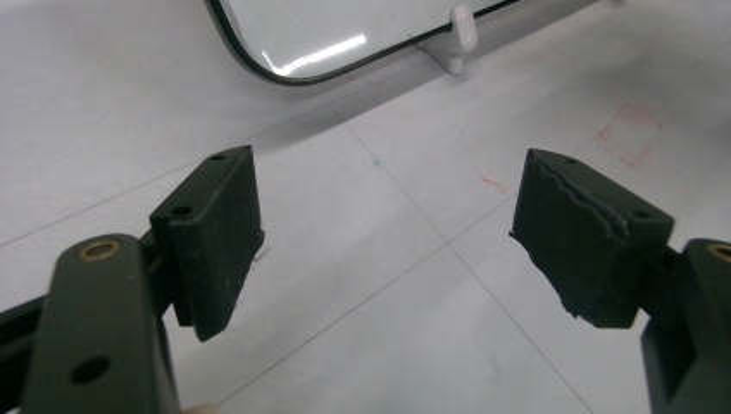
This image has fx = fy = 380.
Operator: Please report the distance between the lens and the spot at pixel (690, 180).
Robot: Roughly 7.8 in
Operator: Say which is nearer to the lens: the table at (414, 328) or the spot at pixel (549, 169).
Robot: The spot at pixel (549, 169)
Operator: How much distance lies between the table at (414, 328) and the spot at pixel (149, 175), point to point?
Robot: Roughly 5.0 in
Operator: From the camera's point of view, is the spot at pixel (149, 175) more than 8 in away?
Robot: Nope
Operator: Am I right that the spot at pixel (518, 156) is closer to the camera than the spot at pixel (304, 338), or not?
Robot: Nope
